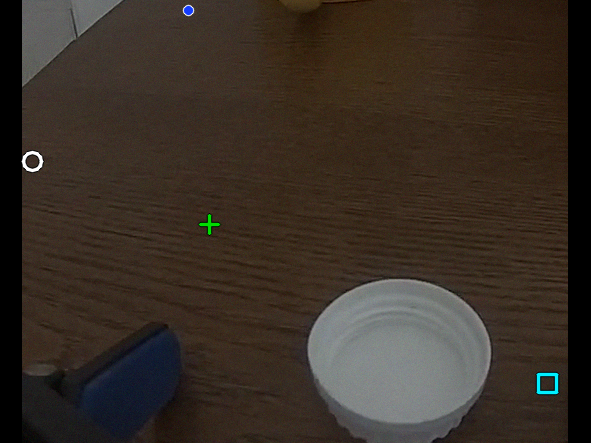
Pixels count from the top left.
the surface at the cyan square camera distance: 14.6 cm.
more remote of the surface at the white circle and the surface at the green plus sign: The surface at the white circle.
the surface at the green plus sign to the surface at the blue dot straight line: 17.7 cm.
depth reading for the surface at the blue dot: 33.3 cm.
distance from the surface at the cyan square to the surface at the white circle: 20.0 cm.
